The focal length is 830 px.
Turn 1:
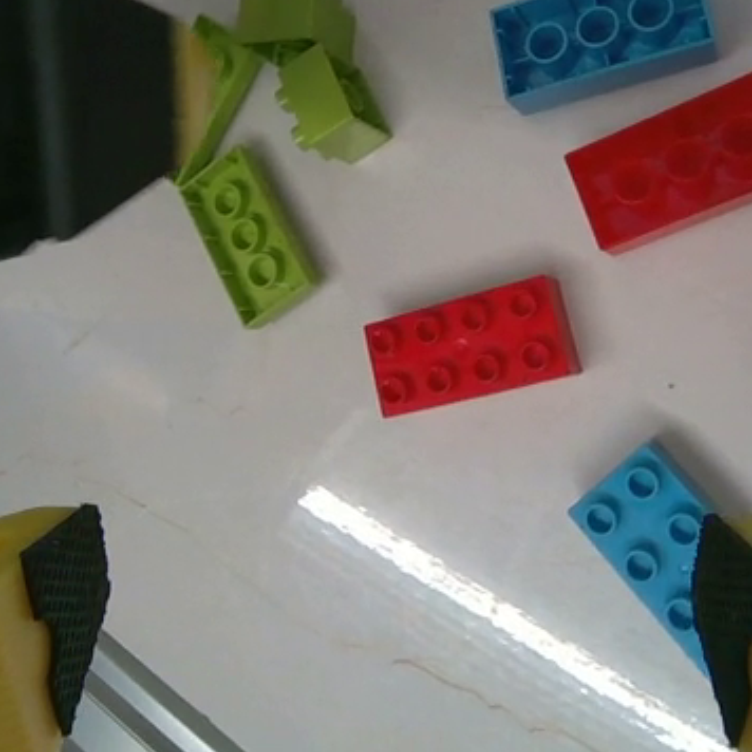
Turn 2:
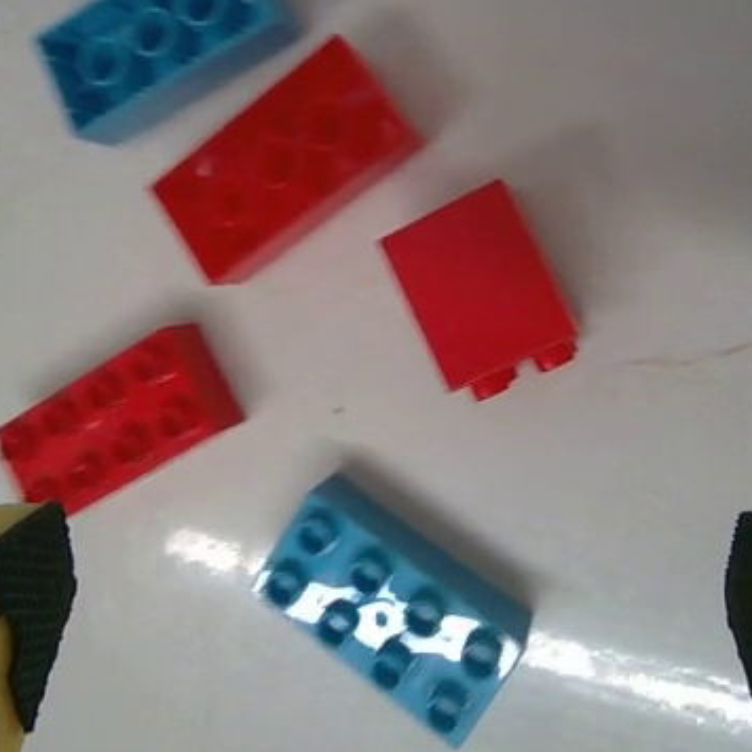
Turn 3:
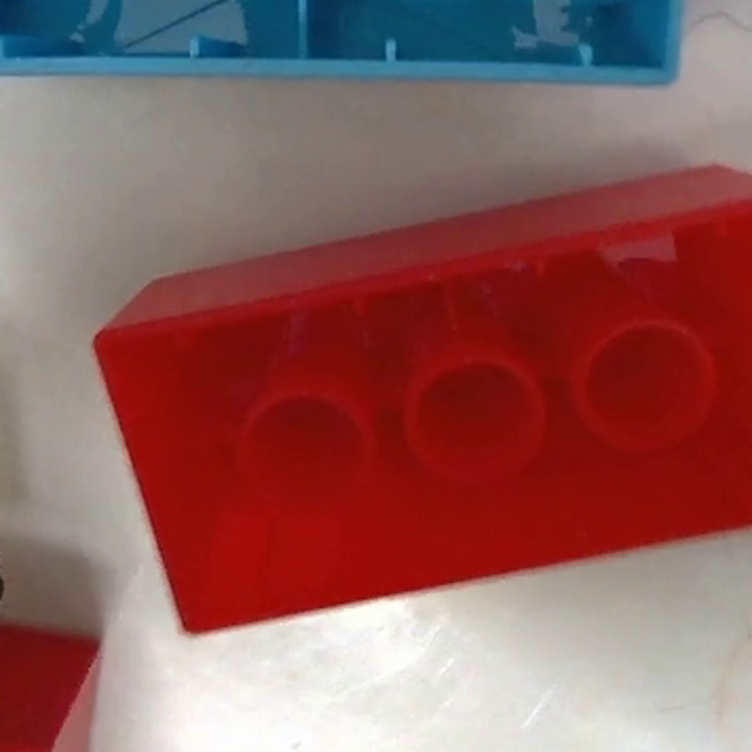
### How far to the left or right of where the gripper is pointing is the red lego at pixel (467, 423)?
0.6 cm right

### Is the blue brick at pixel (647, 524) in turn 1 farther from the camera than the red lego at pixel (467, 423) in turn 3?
Yes

